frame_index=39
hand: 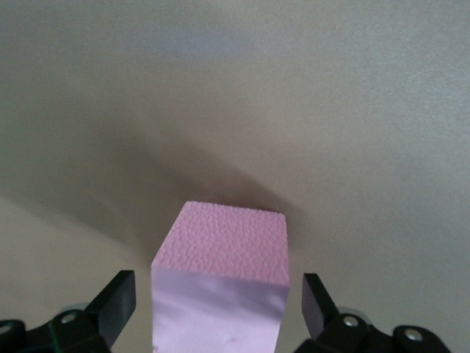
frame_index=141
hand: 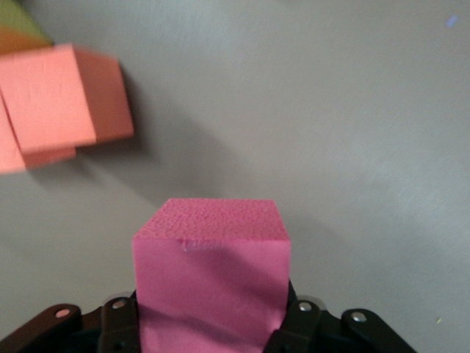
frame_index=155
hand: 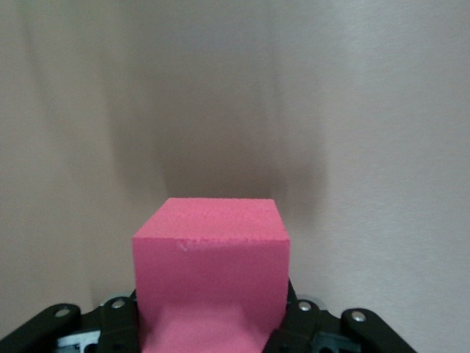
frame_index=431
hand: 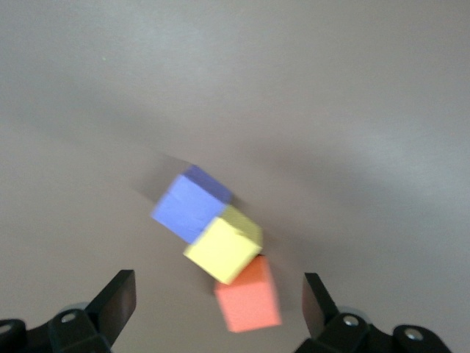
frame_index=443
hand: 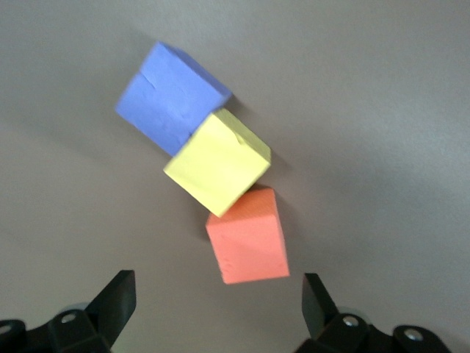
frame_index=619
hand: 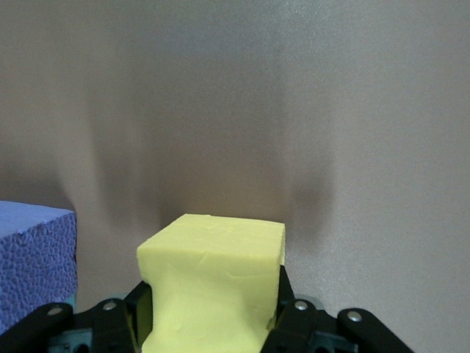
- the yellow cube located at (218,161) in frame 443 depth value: 8.7 in
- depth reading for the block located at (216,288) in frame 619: 4.6 in
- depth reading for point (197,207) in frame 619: 6.9 in
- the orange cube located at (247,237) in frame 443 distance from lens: 9.5 in
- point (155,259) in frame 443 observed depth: 13.0 in
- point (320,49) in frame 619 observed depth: 6.1 in
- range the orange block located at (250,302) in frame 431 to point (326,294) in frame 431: 9.1 in
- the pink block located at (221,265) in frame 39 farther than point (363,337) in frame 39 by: 1.0 in
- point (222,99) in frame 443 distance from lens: 8.6 in
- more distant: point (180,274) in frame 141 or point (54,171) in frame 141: point (54,171) in frame 141
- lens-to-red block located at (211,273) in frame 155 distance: 4.2 in
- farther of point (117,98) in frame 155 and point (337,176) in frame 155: point (117,98) in frame 155
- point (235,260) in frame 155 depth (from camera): 4.2 in
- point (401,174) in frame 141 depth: 9.3 in
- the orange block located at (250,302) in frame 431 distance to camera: 13.2 in
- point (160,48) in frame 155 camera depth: 7.5 in
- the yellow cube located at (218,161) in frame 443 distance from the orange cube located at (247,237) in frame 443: 2.8 in
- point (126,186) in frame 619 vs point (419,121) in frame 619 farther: point (126,186) in frame 619
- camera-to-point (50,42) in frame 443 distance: 10.2 in
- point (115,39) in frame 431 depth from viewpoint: 12.9 in
